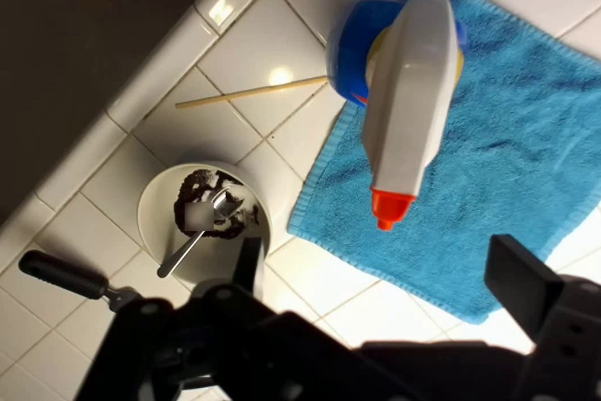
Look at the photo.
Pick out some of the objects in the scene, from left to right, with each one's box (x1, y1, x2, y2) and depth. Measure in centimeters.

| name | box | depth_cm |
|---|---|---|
| black handled utensil | [18, 250, 142, 312] | 54.2 |
| white bowl | [137, 161, 272, 285] | 50.3 |
| metal spoon | [157, 187, 234, 278] | 46.4 |

